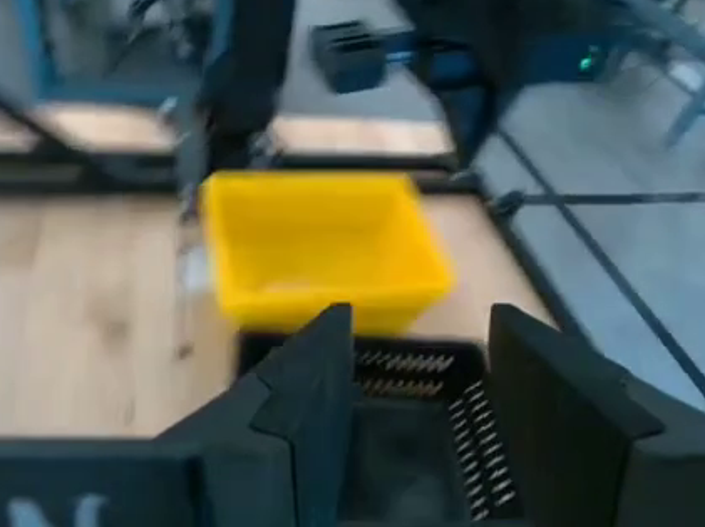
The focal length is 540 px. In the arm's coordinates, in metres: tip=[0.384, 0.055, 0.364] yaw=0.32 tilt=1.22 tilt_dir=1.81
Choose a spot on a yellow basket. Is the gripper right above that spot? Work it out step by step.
Yellow basket: at (322, 255)
Going straight down, the gripper lands: below the picture
Error right in the picture ≈ 0.001 m
Error up in the picture ≈ 0.256 m
Picture right, in the arm's axes = (cos(yaw), sin(yaw)) = (cos(0.32), sin(0.32)) = (0.949, 0.315)
Picture up, in the arm's axes = (-sin(yaw), cos(yaw)) = (-0.315, 0.949)
Move = error right · picture right + error up · picture up = 0.001 · (0.949, 0.315) + 0.256 · (-0.315, 0.949) = (-0.080, 0.243) m
New position = tip + move = (0.384, 0.055) + (-0.080, 0.243) = (0.304, 0.298) m
Distance to move = √((-0.080)² + 0.243²) = 0.256 m
Lined up (within 0.02 m)? 0.256 ≥ 0.02, so no
